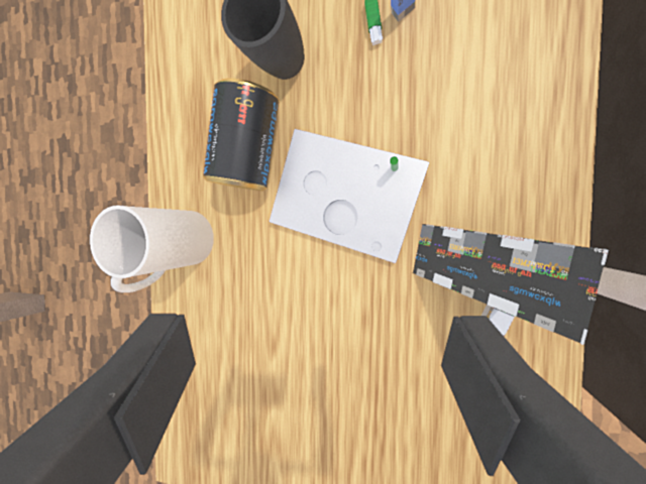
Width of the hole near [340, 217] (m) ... 0.042
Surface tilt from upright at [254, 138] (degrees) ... 38
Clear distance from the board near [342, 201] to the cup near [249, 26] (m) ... 0.062
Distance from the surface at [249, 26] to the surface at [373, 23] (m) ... 0.137
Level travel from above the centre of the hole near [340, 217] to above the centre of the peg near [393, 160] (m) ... 0.083
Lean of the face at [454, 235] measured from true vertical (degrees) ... 32
